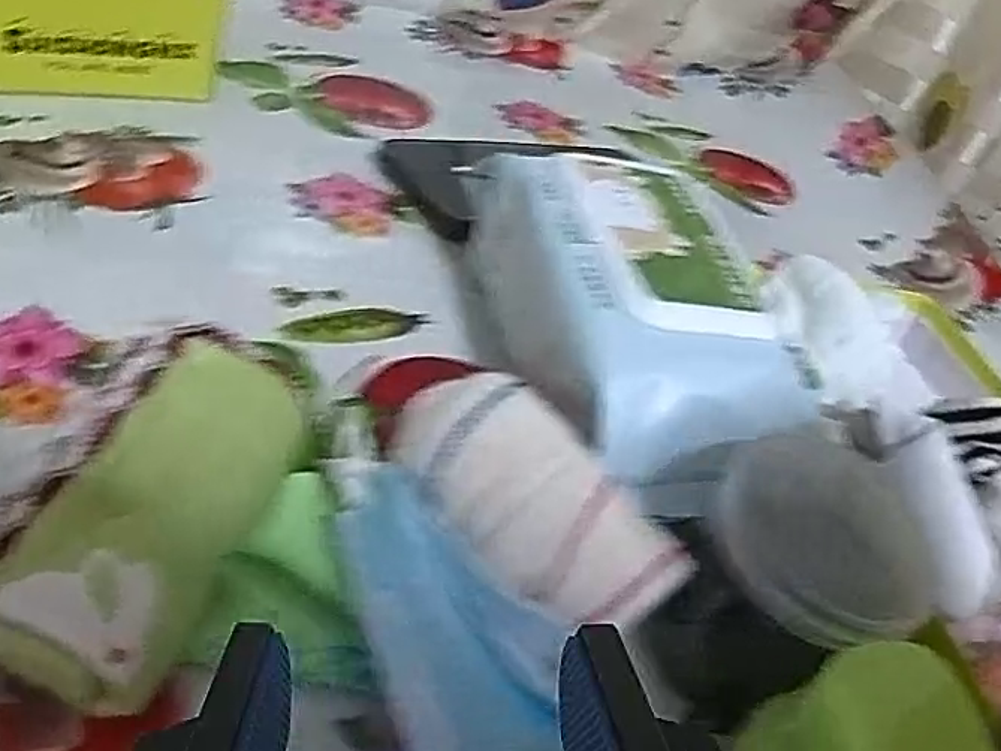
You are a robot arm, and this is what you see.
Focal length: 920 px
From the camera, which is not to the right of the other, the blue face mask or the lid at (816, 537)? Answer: the blue face mask
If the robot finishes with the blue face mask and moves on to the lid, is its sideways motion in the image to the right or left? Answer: right
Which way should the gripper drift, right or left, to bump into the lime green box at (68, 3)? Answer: left
